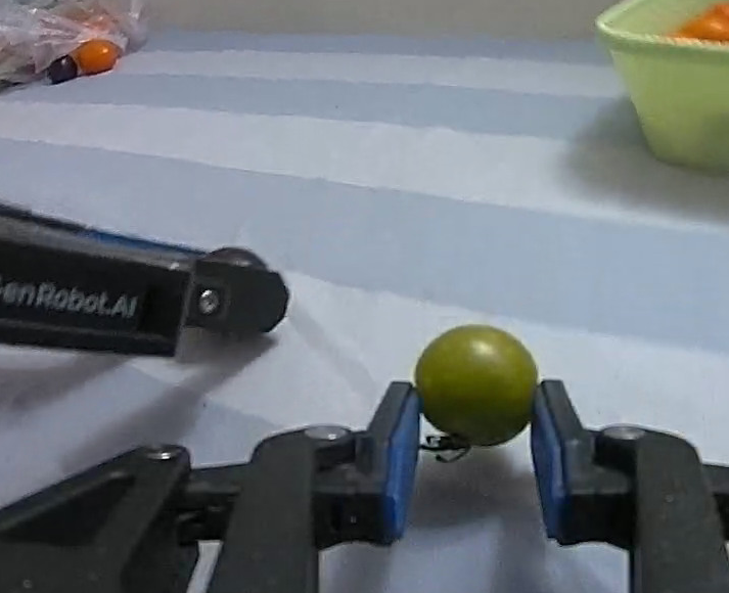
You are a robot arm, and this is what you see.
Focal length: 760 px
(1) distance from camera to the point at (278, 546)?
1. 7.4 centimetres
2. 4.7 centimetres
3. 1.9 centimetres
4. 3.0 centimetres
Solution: 1.
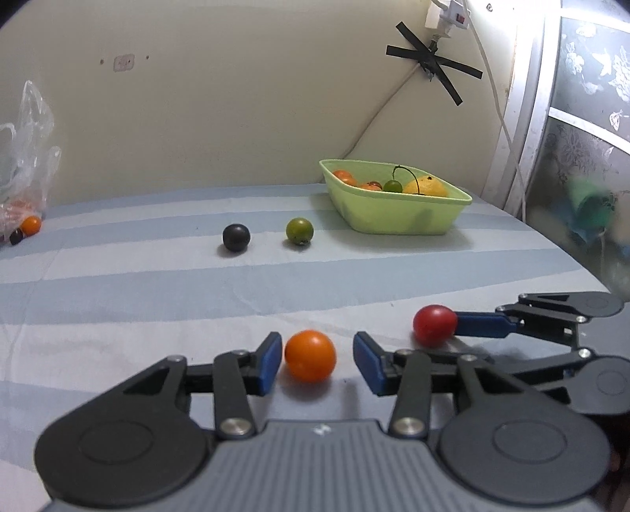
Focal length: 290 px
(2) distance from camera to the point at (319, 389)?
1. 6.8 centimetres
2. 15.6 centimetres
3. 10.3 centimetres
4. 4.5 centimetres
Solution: 2.
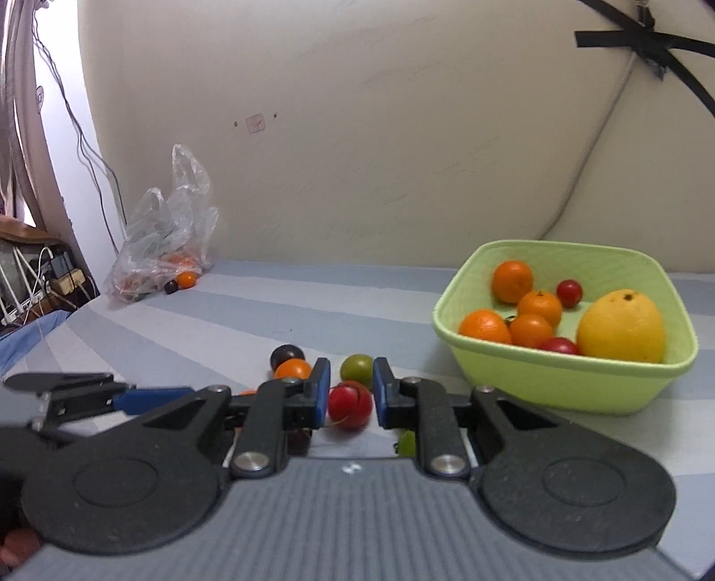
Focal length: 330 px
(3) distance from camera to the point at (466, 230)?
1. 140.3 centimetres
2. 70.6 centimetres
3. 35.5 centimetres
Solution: 3.
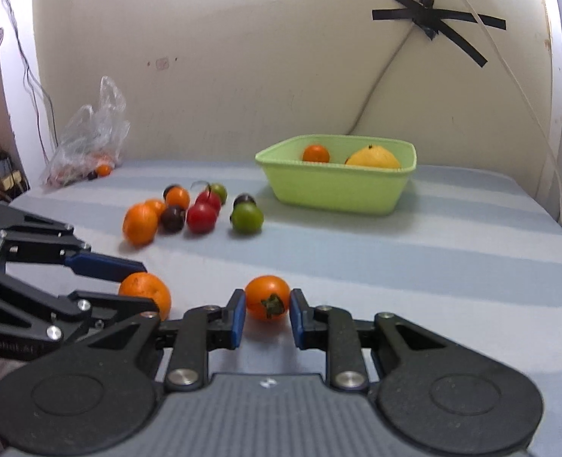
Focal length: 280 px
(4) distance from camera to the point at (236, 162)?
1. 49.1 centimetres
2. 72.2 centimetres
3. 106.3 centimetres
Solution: 1.
